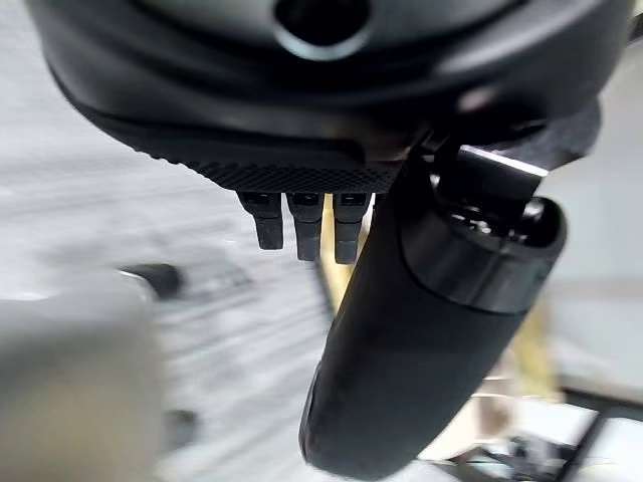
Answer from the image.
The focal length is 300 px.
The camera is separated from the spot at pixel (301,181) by 75 mm.
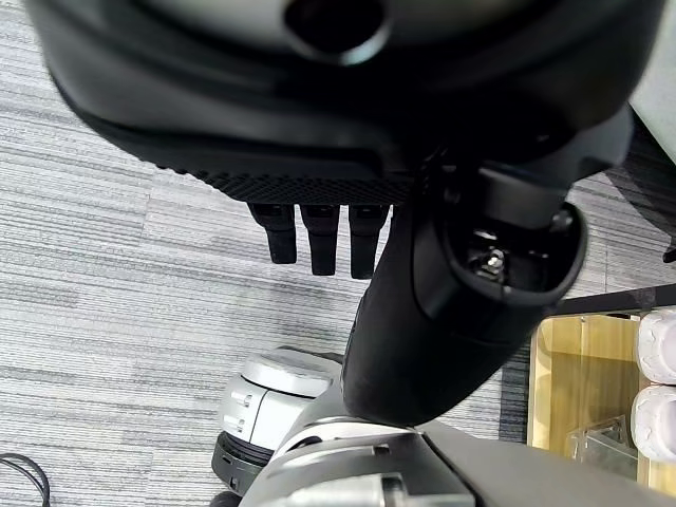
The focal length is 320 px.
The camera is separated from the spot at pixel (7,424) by 431 mm.
